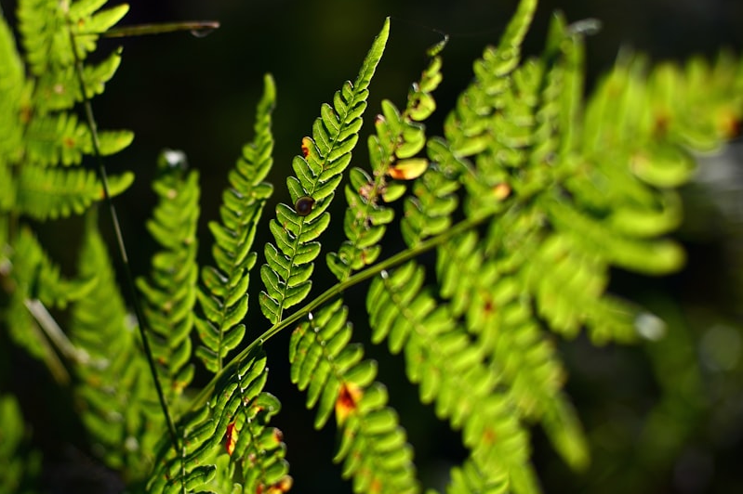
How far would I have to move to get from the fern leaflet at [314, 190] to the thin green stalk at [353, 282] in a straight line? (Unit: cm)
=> Roughly 2.5 cm
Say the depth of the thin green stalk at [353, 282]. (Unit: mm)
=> Roughly 217 mm
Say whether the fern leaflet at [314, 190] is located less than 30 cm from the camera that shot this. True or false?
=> True
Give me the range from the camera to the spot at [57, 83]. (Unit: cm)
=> Roughly 24.3 cm
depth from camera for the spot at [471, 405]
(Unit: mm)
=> Roughly 247 mm
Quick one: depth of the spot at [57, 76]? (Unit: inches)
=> Roughly 9.6 in
